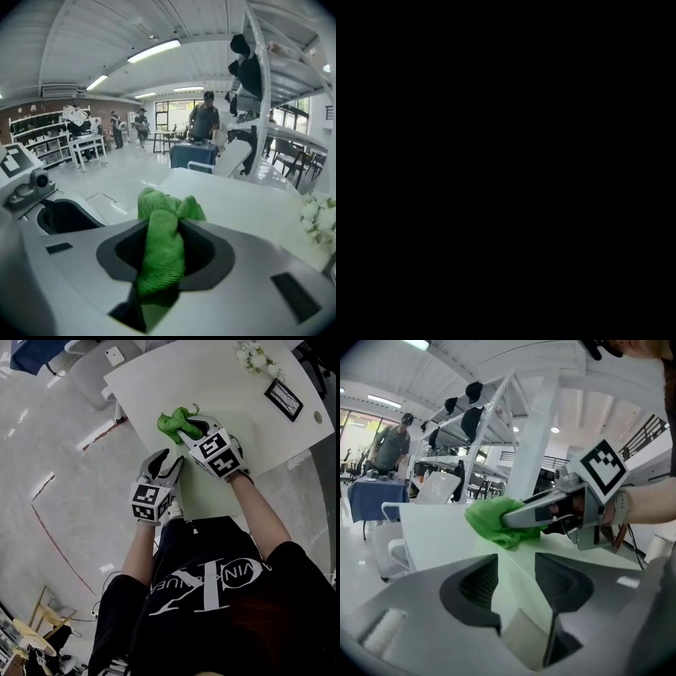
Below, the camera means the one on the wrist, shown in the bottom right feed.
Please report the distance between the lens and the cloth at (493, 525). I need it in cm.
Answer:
It's 14.7 centimeters away.
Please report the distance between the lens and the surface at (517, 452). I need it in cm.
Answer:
It's 89.0 centimeters away.
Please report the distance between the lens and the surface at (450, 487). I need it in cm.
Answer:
It's 56.7 centimeters away.
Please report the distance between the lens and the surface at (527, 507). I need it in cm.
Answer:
It's 12.9 centimeters away.
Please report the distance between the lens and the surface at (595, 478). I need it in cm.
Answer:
It's 8.1 centimeters away.
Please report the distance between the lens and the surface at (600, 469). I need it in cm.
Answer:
It's 7.7 centimeters away.
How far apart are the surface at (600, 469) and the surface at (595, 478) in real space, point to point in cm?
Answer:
Somewhere around 1.3 centimeters.
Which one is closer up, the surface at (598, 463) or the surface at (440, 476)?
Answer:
The surface at (598, 463) is closer.
